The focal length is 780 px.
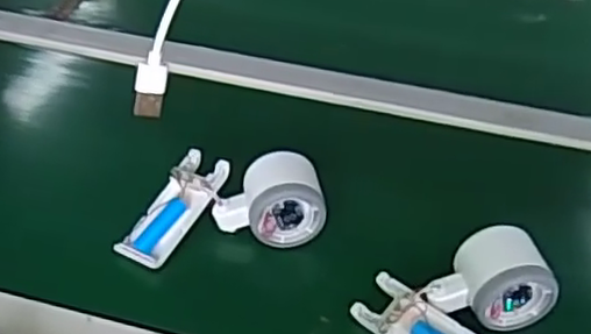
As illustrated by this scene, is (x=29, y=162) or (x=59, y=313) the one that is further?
(x=29, y=162)

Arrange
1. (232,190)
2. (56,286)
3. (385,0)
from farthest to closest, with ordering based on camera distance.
(385,0) → (56,286) → (232,190)

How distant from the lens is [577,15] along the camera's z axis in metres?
0.860

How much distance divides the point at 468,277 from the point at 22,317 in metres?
0.314

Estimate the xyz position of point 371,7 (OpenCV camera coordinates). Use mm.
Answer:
(89, -186, 919)

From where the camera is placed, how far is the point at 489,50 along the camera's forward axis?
88.1cm

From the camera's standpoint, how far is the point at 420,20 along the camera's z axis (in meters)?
0.905

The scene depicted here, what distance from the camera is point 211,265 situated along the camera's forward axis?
0.618 meters

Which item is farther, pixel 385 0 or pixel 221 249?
pixel 385 0

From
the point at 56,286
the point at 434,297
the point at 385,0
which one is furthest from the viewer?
the point at 385,0

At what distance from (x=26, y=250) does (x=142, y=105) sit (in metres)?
0.366

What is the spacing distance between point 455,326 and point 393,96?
0.921 ft

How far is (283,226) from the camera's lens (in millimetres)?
594

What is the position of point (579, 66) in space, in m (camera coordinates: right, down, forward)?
(0.311, -0.109, 0.858)

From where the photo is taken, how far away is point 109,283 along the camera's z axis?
2.265 feet

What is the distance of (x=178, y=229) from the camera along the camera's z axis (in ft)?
1.939

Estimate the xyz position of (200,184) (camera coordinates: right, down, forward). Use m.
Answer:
(-0.075, 0.014, 0.611)

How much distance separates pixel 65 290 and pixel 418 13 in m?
0.503

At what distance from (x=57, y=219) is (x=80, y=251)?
1.44 inches

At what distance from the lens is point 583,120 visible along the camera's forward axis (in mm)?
743

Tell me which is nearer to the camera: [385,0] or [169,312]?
[169,312]

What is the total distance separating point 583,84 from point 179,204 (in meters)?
0.498

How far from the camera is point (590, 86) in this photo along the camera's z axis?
0.863 meters
